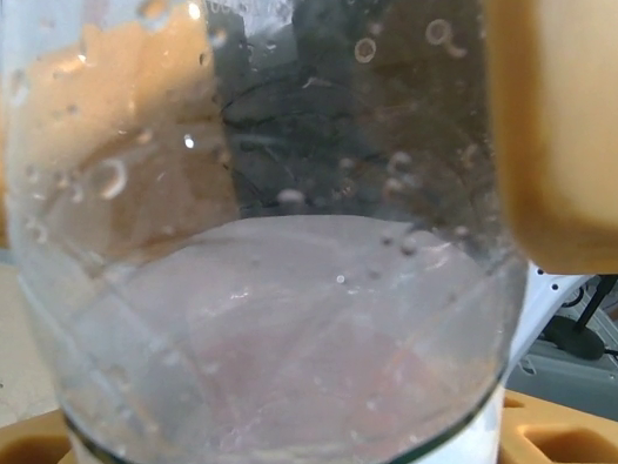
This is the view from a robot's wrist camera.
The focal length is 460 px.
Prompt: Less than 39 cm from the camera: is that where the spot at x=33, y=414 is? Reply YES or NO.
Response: NO

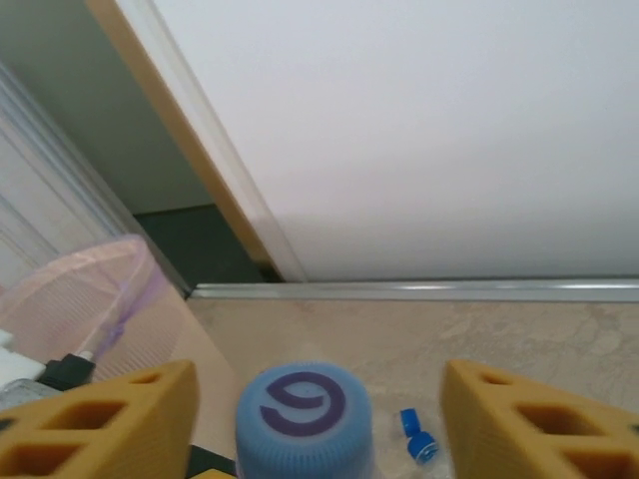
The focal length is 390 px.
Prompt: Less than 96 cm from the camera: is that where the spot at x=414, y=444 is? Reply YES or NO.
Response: YES

